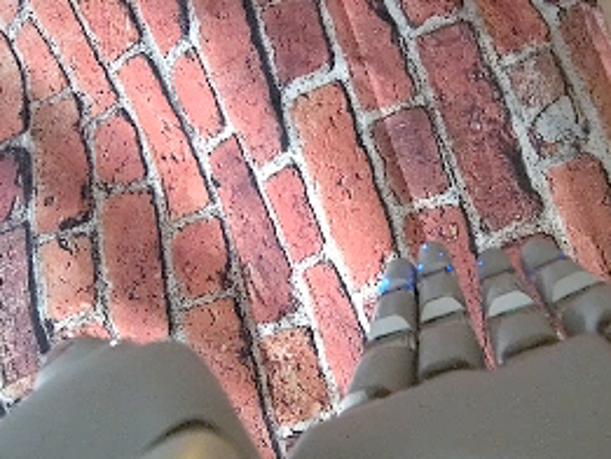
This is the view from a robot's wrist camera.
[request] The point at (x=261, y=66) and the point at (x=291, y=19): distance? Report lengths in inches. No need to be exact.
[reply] 2 inches
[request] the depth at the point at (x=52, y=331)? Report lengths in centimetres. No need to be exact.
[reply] Roughly 57 centimetres.
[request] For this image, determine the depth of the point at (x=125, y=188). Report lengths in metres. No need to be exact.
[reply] Maybe 0.63 metres.
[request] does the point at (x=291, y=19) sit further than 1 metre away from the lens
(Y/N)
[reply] N
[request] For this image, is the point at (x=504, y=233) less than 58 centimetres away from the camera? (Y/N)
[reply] Y
